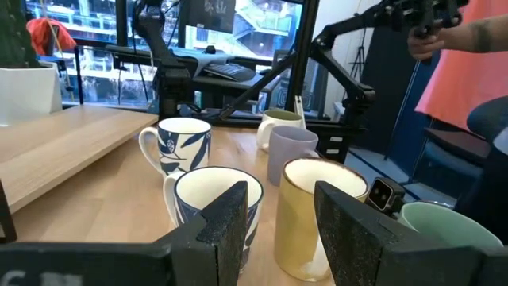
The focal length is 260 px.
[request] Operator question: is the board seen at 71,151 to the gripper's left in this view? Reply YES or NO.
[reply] YES
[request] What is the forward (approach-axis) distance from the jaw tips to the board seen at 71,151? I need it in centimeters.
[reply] 27.9 cm
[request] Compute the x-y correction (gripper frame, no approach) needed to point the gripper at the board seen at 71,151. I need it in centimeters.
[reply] left 30.4 cm / down 9.1 cm
